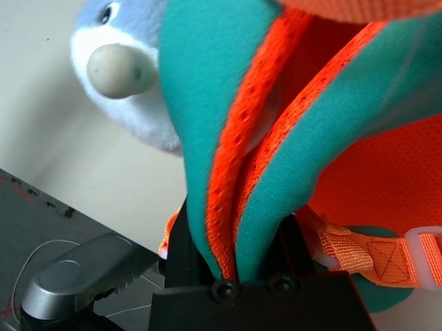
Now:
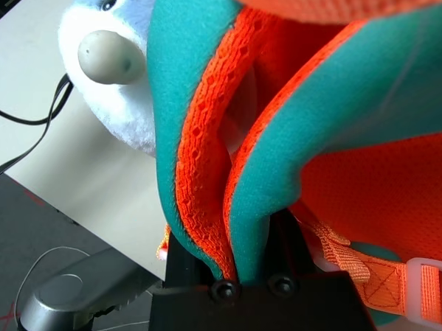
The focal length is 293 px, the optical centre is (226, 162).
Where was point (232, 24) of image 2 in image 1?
moved
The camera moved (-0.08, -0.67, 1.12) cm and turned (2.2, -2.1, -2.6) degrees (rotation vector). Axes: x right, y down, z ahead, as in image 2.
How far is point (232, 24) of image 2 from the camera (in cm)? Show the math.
Match in image 1: it moved, so can't triangulate
Estimated depth ≈ 4.9 cm
